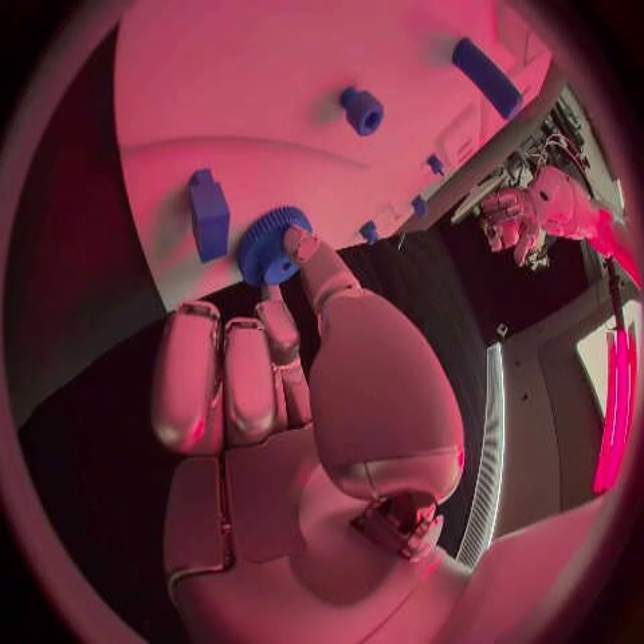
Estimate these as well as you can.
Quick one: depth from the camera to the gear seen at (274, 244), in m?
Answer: 0.114 m
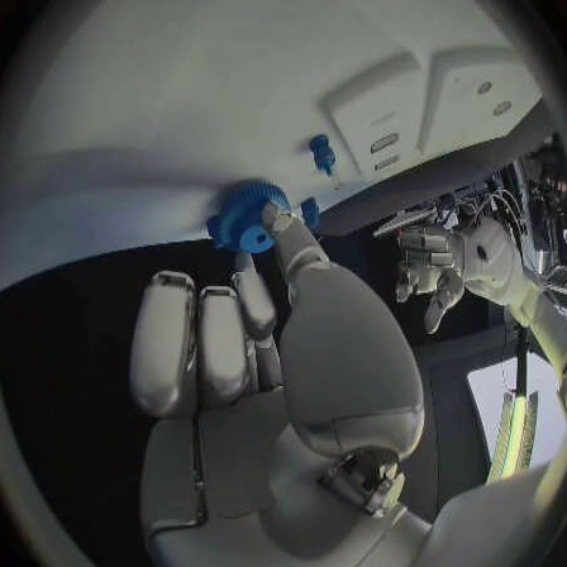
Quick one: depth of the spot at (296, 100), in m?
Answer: 0.063 m
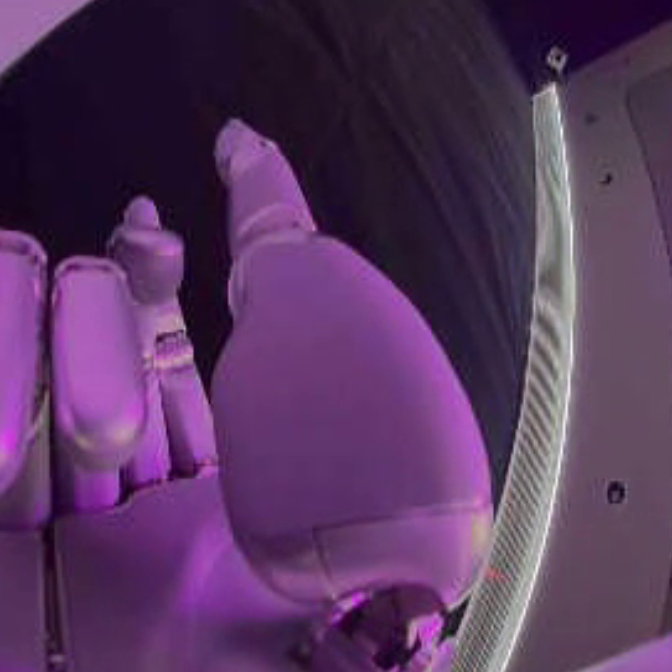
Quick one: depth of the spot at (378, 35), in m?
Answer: 1.024 m
